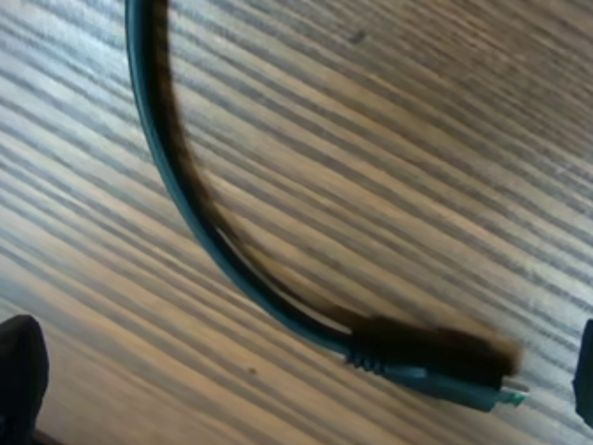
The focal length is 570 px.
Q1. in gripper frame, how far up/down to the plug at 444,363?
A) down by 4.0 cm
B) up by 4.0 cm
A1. A)

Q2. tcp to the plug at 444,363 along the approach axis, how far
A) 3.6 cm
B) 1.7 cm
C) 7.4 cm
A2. A)

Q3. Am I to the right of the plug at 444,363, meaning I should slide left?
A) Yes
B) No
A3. B)

